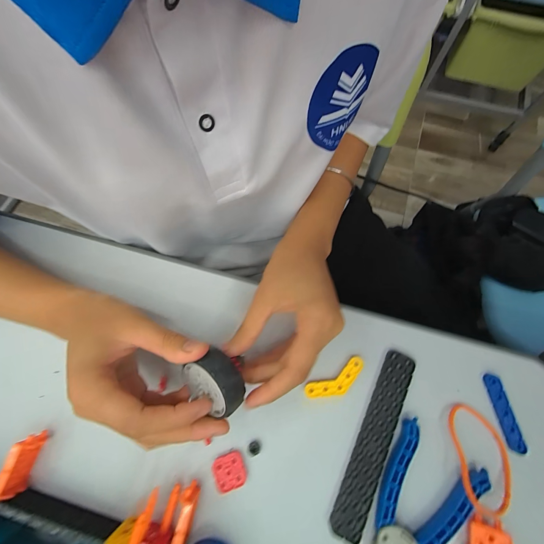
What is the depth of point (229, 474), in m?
0.221
